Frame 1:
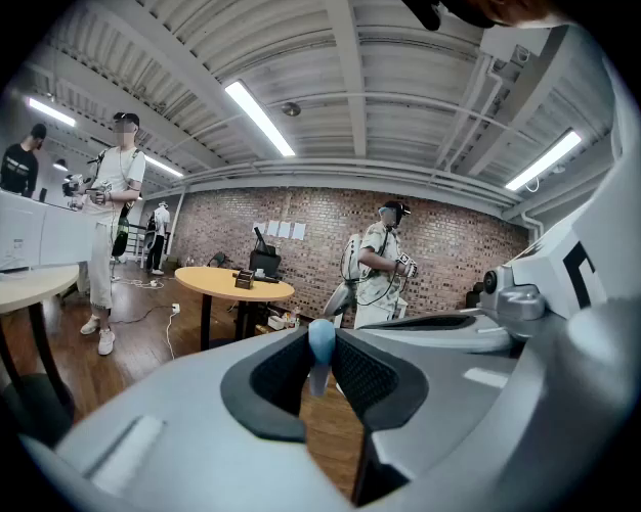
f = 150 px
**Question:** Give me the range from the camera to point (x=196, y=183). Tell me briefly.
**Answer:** 3.82 metres from the camera.

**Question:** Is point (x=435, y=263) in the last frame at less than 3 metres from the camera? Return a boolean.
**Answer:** true

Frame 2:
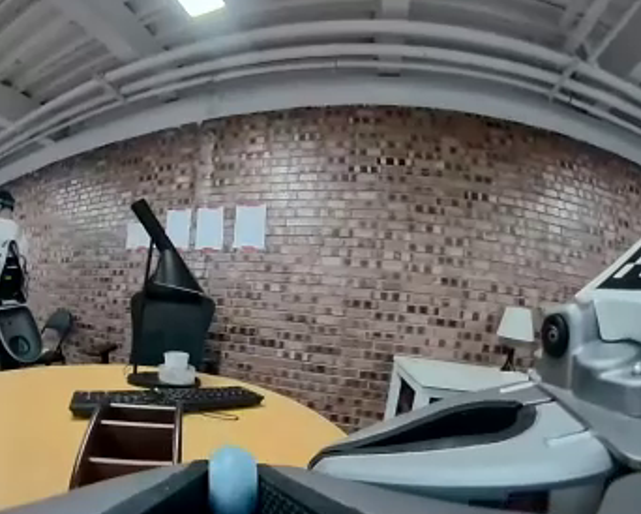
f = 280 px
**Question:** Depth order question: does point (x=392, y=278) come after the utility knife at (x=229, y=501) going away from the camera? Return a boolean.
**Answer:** true

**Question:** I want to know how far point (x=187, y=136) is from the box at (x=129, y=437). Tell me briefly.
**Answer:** That's roughly 2.33 metres.

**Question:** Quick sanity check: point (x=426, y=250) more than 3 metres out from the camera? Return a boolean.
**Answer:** false

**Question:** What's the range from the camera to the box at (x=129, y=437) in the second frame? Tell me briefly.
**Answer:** 0.22 metres, roughly.

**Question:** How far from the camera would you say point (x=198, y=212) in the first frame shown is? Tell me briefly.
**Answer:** Approximately 3.61 metres.

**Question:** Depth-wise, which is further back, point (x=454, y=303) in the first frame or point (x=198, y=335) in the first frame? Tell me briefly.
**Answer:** point (x=454, y=303) in the first frame

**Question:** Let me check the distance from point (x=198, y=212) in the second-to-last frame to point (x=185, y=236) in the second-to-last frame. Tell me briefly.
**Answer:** Roughly 0.86 metres.

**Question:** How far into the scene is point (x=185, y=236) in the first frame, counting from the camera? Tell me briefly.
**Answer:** Somewhere near 3.70 metres.

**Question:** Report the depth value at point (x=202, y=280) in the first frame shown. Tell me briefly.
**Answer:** Maybe 0.90 metres.

